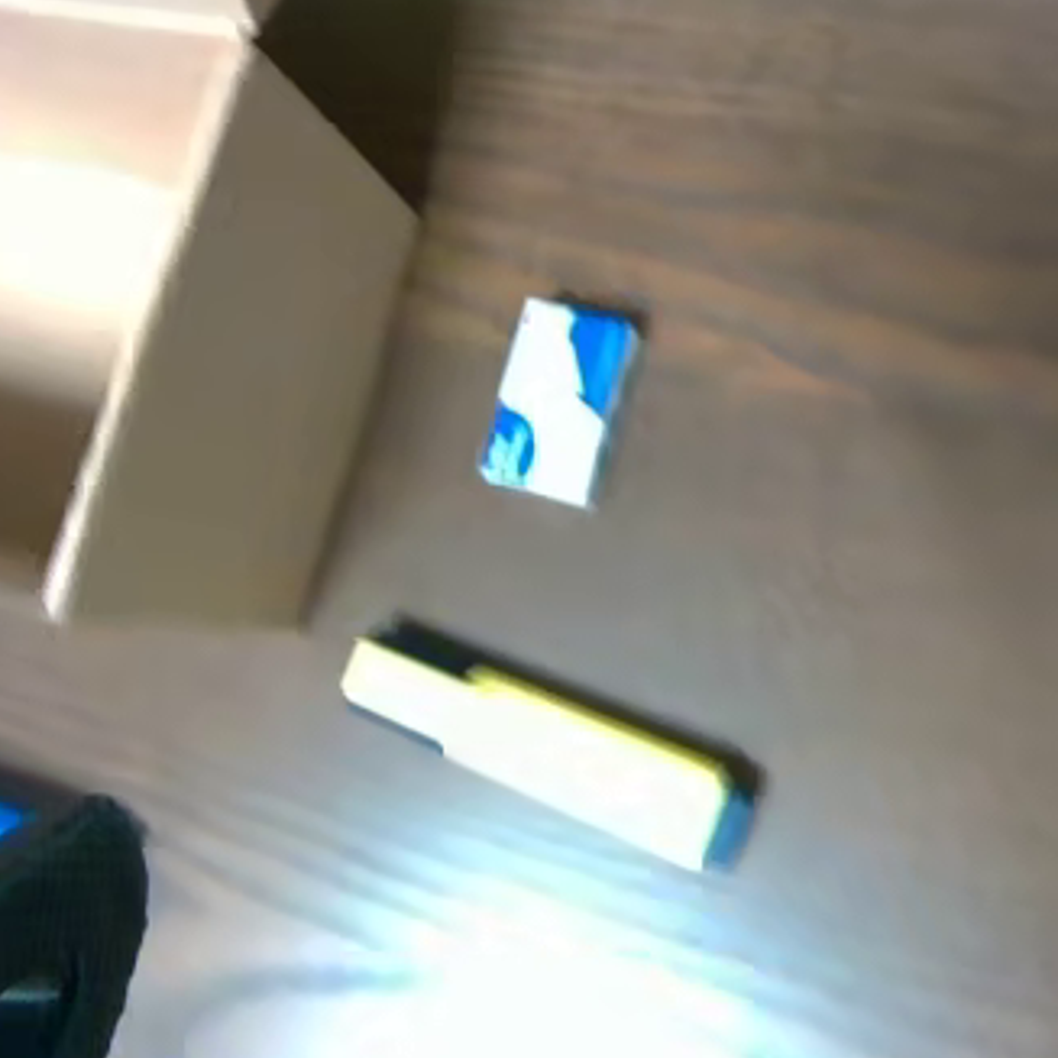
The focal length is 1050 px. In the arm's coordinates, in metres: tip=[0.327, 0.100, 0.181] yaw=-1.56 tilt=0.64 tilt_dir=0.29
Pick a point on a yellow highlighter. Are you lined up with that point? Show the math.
Yellow highlighter: pixel (645, 784)
Going straight down, the gripper lands at: (788, 755)
Offset right in the picture ≈ -0.036 m
Offset up in the picture ≈ -0.007 m
Picture right, in the arm's axes = (cos(yaw), sin(yaw)) = (cos(-1.56), sin(-1.56)) = (0.011, -1.000)
Picture up, in the arm's axes = (-sin(yaw), cos(yaw)) = (1.000, 0.011)
Move = offset right × picture right + offset up × picture up = -0.036 × (0.011, -1.000) + (-0.007) × (1.000, 0.011) = (-0.007, 0.036) m
Goal = tip + move = (0.327, 0.100) + (-0.007, 0.036) = (0.320, 0.136) m
Distance to move = √((-0.007)² + 0.036²) = 0.037 m
Lined up (within 0.02 m)? 0.037 ≥ 0.02, so no
